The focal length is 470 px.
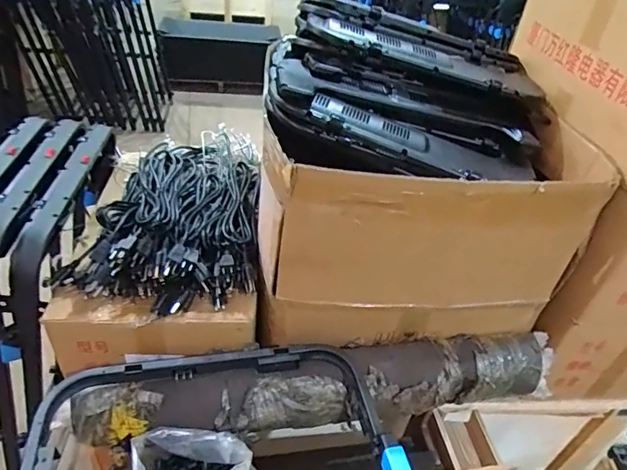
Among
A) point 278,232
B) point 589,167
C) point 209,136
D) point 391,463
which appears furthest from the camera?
point 209,136

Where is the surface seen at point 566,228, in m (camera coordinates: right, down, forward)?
(0.419, -0.010, 0.779)

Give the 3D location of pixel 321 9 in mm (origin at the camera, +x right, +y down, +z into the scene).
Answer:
(14, -433, 902)

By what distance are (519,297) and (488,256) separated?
0.466 ft

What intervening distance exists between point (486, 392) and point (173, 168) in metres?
0.752

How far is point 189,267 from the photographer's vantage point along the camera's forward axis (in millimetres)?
799

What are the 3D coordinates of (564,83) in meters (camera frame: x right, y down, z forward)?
(0.483, -0.292, 0.906)

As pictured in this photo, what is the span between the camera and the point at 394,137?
2.508 ft

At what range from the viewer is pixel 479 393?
2.858 feet

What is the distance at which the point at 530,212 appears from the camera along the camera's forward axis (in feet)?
2.410

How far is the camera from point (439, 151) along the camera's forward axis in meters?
0.778

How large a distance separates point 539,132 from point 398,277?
0.434 metres

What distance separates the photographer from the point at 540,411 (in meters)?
1.083

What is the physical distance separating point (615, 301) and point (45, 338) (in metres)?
0.995

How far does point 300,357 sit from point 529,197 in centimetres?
44.9

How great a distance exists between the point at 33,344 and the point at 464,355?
2.538ft

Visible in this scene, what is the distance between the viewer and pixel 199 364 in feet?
2.496

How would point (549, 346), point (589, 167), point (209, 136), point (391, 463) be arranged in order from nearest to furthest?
point (391, 463) → point (589, 167) → point (549, 346) → point (209, 136)

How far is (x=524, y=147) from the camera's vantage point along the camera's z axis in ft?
2.876

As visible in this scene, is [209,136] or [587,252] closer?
[587,252]

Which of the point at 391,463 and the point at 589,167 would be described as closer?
the point at 391,463

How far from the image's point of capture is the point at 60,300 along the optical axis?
0.794 metres

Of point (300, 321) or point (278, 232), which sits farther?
point (300, 321)
